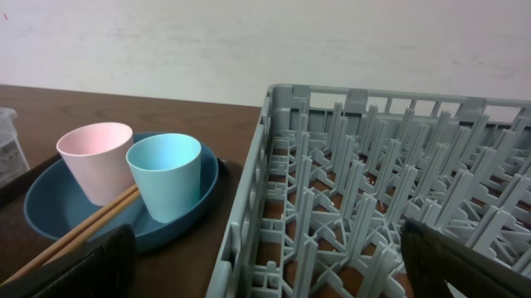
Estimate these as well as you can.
- Given the gripper's current pointing direction, how far ahead of the fingertips is the light-blue cup seen at 163,157 (m)?
- about 0.208 metres
- Give me the fingertip distance to the dark-blue plate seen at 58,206. Answer in m.
- about 0.314 metres
- What is the Euclidean distance from the gripper fingertips to the pink cup seen at 105,169 (m)?
- about 0.259 metres
- Camera view: the light-blue cup seen at 163,157 left or right of the gripper?
- left
